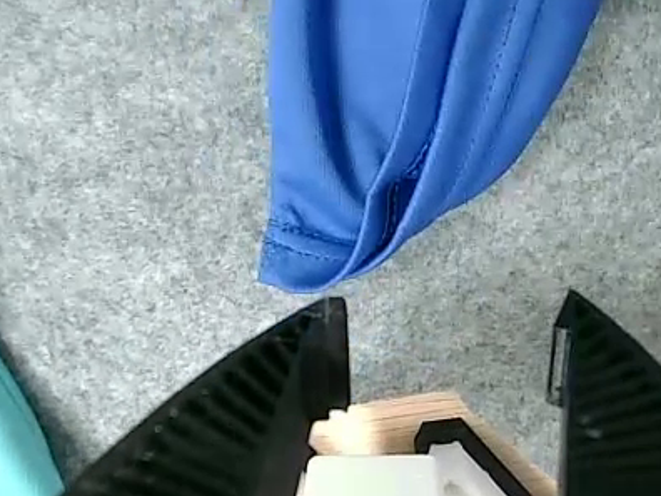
Operator: Depth reading at the spot at pixel (421, 423), in centimeters? Leave out the unit.
Robot: 25.6
Operator: Is the spot at pixel (651, 162) further back in the scene than the spot at pixel (536, 450)? True or false?
Robot: false
Operator: Is it the spot at pixel (336, 304) or the spot at pixel (294, 293) that's closer to the camera?
Robot: spot at pixel (336, 304)
